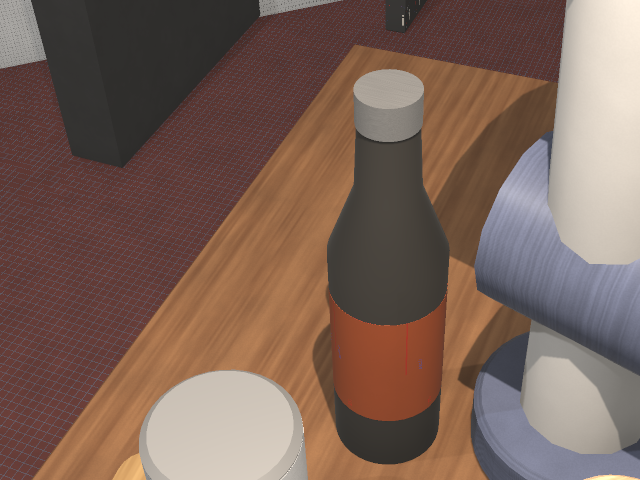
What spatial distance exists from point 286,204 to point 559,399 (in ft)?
0.95

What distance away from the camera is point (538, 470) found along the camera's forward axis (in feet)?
1.66

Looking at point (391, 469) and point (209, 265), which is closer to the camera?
point (391, 469)

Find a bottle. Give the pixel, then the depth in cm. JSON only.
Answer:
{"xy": [388, 281], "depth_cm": 45.9}

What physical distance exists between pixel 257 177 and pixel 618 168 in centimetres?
40.0

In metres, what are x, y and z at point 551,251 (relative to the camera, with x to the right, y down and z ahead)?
(0.102, 0.005, 0.435)

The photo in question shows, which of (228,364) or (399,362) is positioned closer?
(399,362)

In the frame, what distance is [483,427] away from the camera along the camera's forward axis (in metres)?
0.53

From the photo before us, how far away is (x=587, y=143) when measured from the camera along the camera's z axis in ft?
1.27

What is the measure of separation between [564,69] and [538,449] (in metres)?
0.22

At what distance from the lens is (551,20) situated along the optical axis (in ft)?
8.74

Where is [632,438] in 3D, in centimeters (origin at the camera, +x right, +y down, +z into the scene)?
(16.2, 10.3, 51.1)

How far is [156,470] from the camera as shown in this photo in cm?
42.8

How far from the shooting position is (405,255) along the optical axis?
1.492 feet

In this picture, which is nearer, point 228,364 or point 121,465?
point 121,465

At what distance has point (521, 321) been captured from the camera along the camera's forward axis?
0.63m

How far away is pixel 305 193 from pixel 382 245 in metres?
0.28

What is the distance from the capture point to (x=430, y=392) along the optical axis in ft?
1.73
